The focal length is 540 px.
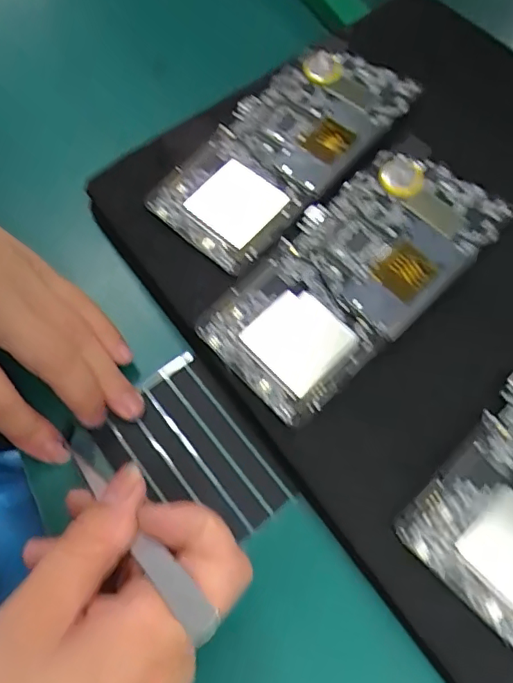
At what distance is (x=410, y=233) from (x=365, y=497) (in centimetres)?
12.9

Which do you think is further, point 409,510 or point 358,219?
point 358,219

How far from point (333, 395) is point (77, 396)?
0.119m

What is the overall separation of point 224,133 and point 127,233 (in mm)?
84

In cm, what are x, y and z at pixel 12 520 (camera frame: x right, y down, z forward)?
(-13.1, 9.6, 29.1)

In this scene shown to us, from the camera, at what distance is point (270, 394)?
252 millimetres

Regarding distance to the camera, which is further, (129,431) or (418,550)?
(129,431)

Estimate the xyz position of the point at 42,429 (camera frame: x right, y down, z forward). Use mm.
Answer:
(-102, 42, 258)

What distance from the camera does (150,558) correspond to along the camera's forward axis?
0.628 ft

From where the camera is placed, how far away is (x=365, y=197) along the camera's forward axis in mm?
282

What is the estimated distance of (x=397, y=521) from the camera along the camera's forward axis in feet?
0.757

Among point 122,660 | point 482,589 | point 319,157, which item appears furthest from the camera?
point 319,157

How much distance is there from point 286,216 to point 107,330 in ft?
0.365

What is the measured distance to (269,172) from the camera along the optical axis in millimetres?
298

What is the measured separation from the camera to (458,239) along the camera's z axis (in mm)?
267

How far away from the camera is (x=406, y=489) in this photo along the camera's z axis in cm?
23.3

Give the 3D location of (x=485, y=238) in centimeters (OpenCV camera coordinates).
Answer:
(11.2, -5.0, 26.4)

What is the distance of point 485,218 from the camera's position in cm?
26.8

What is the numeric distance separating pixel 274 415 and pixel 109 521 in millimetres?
88

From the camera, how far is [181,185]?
0.304 m

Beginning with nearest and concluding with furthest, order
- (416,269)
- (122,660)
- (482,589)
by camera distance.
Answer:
(122,660), (482,589), (416,269)

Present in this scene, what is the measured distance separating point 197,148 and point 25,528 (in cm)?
23.3
